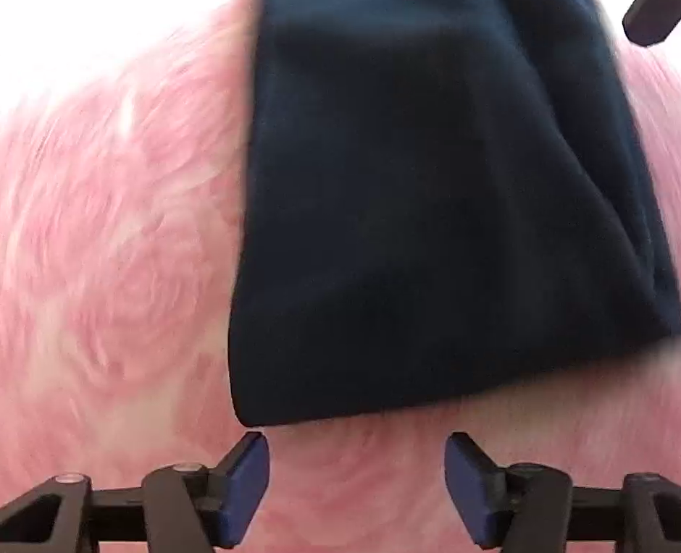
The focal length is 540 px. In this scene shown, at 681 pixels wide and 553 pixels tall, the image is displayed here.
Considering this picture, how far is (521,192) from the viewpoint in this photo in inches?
7.86

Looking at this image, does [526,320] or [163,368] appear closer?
[526,320]

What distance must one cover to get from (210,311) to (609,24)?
242 mm

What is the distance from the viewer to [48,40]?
19.56 inches

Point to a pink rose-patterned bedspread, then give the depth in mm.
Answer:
(79, 300), 319 mm

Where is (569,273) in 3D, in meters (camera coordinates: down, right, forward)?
(-0.002, 0.083, 0.184)

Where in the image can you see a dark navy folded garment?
[426, 176]

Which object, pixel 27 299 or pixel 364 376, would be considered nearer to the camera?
pixel 364 376

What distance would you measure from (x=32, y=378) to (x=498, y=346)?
0.995 ft

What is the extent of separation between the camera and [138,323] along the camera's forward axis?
285mm

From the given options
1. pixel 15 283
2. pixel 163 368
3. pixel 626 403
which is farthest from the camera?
pixel 15 283

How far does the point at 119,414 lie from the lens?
0.269 m

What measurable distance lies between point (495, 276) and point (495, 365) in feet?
0.110

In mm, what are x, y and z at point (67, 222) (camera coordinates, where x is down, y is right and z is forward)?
(-44, -201, 358)

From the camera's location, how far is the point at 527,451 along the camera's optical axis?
17.3cm

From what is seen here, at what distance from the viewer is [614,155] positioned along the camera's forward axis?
7.44 inches

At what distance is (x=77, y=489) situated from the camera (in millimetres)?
86

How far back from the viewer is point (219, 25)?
1.176ft

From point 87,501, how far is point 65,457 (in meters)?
0.238
